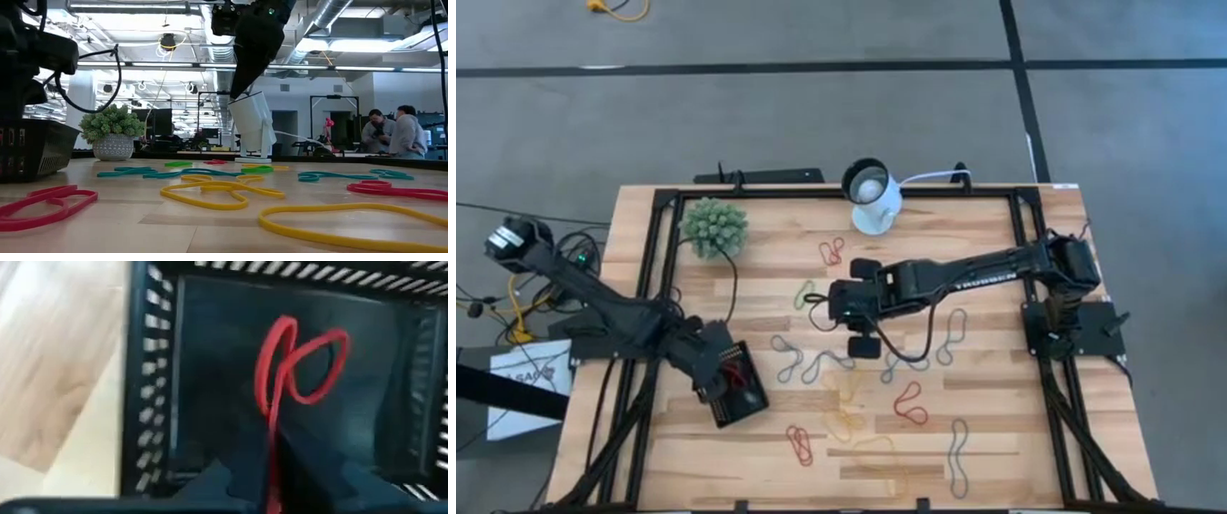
sensor-to-point at (383, 354) distance: 0.164 meters.
farther item, the point at (159, 278) vs the point at (351, 438): The point at (351, 438).
camera distance the point at (408, 490) minus the point at (187, 264): 0.032 meters.
depth at the point at (338, 434): 0.165 meters.
3D distance between the point at (338, 434) and the point at (383, 354): 0.043 meters.
dist the point at (351, 438) to the point at (408, 490): 0.036 meters.
the point at (392, 361) distance from viewpoint: 0.166 meters.
